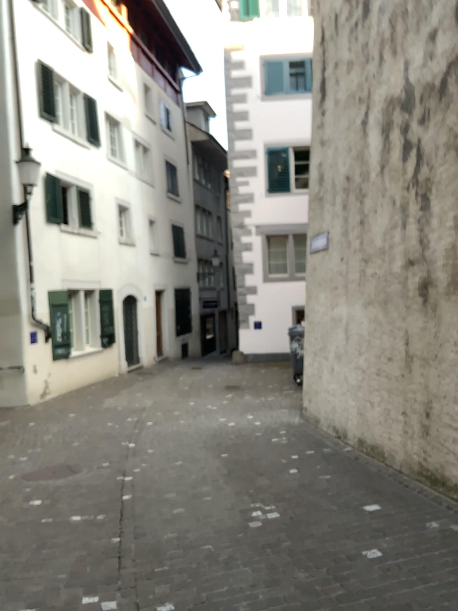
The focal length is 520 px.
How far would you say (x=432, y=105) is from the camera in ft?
13.8

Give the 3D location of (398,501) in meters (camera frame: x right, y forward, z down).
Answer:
(1.33, 4.04, 1.58)

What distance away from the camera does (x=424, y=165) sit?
168 inches

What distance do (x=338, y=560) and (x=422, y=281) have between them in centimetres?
236

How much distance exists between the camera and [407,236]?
14.8ft

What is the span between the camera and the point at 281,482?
4.74 meters

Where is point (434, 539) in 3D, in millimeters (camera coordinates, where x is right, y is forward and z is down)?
(1317, 3299, 1536)

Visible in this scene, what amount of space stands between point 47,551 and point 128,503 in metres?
1.07

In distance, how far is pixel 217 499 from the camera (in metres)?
4.47

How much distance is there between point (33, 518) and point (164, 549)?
148 centimetres

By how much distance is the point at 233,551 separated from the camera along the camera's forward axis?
11.0ft

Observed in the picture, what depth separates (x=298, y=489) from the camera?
14.8 feet

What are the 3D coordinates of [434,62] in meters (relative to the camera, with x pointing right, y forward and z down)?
(1.66, 4.17, -1.91)

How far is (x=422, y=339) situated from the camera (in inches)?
172

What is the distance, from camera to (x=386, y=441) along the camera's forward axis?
4859 mm
